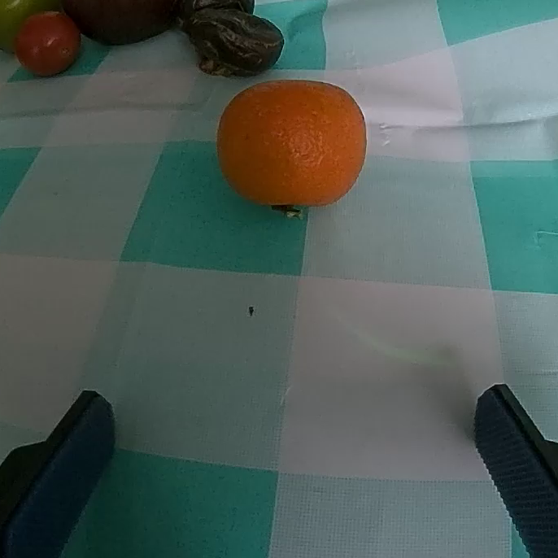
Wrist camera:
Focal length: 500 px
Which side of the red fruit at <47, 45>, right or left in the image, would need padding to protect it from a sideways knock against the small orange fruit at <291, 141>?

right

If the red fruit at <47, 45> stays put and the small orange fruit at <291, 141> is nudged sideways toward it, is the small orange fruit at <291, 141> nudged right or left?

left

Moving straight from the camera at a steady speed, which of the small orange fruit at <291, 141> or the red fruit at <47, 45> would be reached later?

the red fruit

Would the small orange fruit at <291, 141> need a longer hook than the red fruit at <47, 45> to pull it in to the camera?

no

